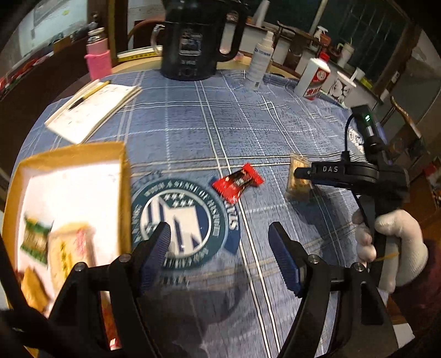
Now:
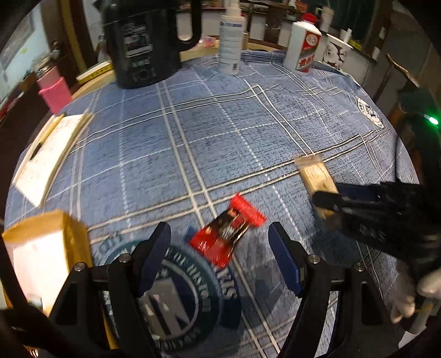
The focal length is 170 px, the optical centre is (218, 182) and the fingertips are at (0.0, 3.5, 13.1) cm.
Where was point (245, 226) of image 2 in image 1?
[250, 181]
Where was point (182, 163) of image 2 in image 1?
[212, 139]
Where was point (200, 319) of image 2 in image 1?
[210, 241]
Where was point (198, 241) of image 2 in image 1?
[218, 185]
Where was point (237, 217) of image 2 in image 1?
[246, 175]
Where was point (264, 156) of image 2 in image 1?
[266, 148]
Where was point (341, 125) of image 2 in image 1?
[327, 143]
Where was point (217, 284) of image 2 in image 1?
[226, 217]
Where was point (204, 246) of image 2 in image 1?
[223, 188]
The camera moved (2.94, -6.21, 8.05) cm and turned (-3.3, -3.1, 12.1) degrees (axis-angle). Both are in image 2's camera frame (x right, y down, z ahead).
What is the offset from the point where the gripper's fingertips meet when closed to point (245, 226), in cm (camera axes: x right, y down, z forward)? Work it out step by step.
Same point in image 1: (250, 181)
Lens distortion: small
With the camera's turn undone = (250, 181) rotated by (3.3, 3.1, -12.1) degrees = (258, 163)
Parallax in y = 163 − 226 = -63 px
Pixels from centre = 163 − 182 = -19 px
Depth = (focal length × move down − pixels from centre × move ahead) / parallax = (170 × (-6.21) − (-19) × 8.05) / (-63) = (-1055.7 − (-152.95)) / (-63) = -902.75 / (-63) = 14.3 cm
Right of the camera ≈ 2.3 cm
Down from the camera ≈ 3.9 cm
From the fingertips = (right, down, depth) − fingertips = (2.3, 3.9, 14.3) − (0.0, 3.5, 13.1) = (2.3, 0.4, 1.2) cm
Would closing now pinch that exact spot? maybe
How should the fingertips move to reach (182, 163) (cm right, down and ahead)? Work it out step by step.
Same point in image 1: (212, 139)
Lens distortion: small
With the camera's turn undone = (212, 139) rotated by (3.3, 3.1, -12.1) degrees = (211, 130)
Parallax in y = 130 − 163 = -33 px
Pixels from centre = 130 − 182 = -52 px
Depth = (focal length × move down − pixels from centre × move ahead) / parallax = (170 × (-6.21) − (-52) × 8.05) / (-33) = (-1055.7 − (-418.6)) / (-33) = -637.1 / (-33) = 19.3 cm
Right of the camera = (x − centre x) × depth / focal length = (182 − 218) × 19.3 / 170 = -4.1 cm
Down from the camera = (y − centre y) × depth / focal length = (163 − 182) × 19.3 / 170 = -2.2 cm
From the fingertips = (right, down, depth) − fingertips = (-4.1, -2.2, 19.3) − (0.0, 3.5, 13.1) = (-4.1, -5.7, 6.2) cm
Would closing now pinch that exact spot? no
